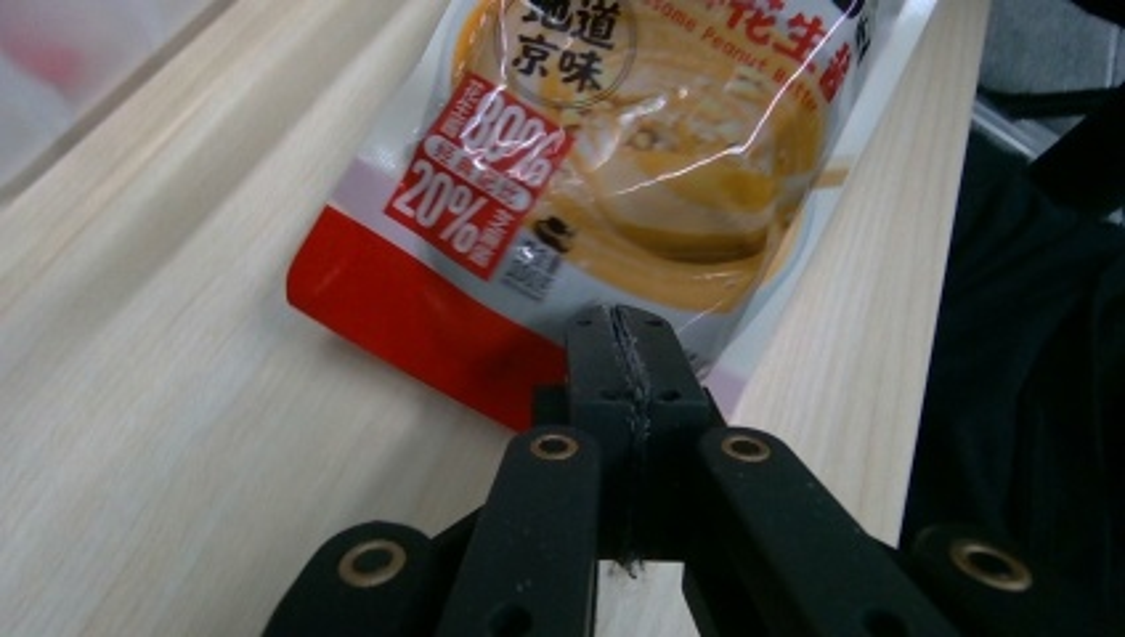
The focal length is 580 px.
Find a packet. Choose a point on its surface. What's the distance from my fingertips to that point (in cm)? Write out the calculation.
Where the fingertips would meet: at (611, 357), depth ≈ 11.4 cm
Packet: at (585, 171), depth ≈ 11.7 cm
Ahead = object depth - fingertip depth = 11.7 - 11.4 = 0.3 cm
Right of the fingertips ≈ -0.5 cm
Down from the fingertips ≈ -3.8 cm
Straight-line distance = √(ahead² + right² + down²) = √(0.3² + (-0.5)² + (-3.8)²) = 3.8 cm
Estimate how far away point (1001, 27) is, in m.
1.199
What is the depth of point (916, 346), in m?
0.157
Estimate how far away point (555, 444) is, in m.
0.067
